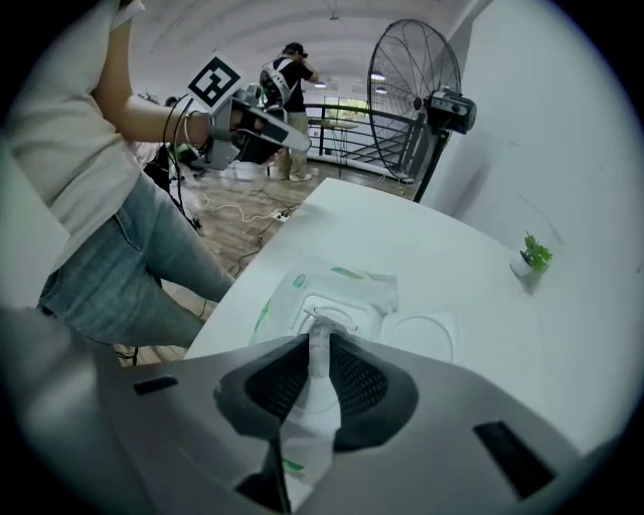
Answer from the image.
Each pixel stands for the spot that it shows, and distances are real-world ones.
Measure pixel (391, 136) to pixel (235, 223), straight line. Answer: 2.61 meters
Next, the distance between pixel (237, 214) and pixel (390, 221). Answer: 1.60 meters
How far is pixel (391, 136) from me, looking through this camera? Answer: 1.89 meters
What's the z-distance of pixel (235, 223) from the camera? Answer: 1.35 meters
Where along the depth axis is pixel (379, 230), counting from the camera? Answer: 0.24 meters
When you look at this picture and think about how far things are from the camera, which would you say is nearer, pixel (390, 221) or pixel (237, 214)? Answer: pixel (390, 221)
